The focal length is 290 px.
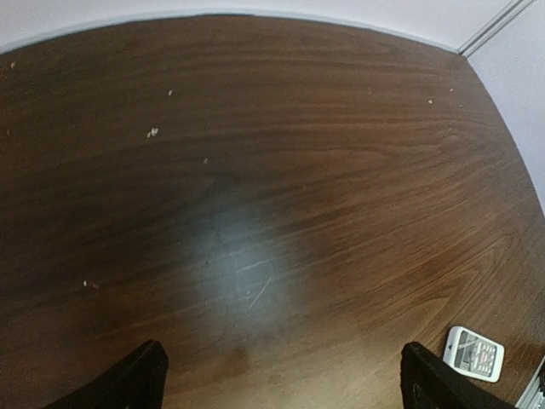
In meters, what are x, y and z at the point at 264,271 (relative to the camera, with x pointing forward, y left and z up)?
(0.232, 0.012, -0.048)

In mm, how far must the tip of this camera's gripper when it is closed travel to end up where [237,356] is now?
130

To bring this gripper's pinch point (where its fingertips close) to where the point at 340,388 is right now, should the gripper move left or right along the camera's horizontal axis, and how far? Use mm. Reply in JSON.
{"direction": "right", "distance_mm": 53}

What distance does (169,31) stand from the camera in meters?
0.28

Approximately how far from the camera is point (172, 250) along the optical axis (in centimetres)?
21.2

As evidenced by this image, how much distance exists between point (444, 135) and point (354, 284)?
0.30m

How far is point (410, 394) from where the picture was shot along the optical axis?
8.0 cm

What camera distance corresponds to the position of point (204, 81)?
0.27 meters

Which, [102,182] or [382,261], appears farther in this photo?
[382,261]

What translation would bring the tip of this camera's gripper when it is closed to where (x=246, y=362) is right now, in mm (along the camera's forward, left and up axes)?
(111, 27, -65)

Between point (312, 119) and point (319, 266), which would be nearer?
point (319, 266)

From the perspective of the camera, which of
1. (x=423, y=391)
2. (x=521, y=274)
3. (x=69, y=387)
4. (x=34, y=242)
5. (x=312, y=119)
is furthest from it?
(x=521, y=274)

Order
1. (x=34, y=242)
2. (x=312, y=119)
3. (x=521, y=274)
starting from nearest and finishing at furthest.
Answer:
(x=34, y=242) < (x=312, y=119) < (x=521, y=274)

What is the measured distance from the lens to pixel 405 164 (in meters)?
0.33

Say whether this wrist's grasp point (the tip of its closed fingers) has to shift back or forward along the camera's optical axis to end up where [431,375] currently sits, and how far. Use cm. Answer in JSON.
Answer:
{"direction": "back", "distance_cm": 2.4}

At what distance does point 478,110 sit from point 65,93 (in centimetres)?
69.0

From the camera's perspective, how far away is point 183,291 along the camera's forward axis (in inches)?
8.09

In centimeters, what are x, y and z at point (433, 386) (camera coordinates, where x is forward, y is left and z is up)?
(6.7, -4.6, -5.2)

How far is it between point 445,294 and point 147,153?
1.156 feet

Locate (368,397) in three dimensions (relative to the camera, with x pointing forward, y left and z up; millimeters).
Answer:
(226, -85, -176)

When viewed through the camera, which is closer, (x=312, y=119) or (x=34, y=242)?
(x=34, y=242)

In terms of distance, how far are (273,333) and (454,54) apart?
721 mm

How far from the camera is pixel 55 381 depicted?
0.15m

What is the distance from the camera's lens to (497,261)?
1.162ft

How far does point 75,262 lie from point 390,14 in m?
0.60

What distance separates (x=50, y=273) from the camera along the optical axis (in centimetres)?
17.1

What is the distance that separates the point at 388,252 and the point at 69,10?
0.47 m
